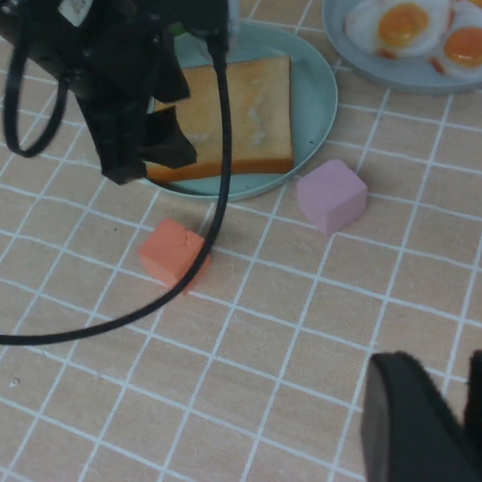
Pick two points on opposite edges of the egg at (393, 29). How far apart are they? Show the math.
Physical size ≈ 8.6 cm
Endpoints: (344, 29), (447, 29)
Size in pixels = 447 − 344 = 103 px
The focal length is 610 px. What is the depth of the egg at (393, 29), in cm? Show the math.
Distance = focal length × physical size / size in pixels = 610 × 8.6 / 103 = 50.9 cm
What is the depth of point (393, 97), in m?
0.504
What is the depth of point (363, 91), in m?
0.513
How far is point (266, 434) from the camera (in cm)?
38.5
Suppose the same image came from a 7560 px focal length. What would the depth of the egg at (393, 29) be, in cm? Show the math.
Distance = focal length × physical size / size in pixels = 7560 × 8.6 / 103 = 631.2 cm
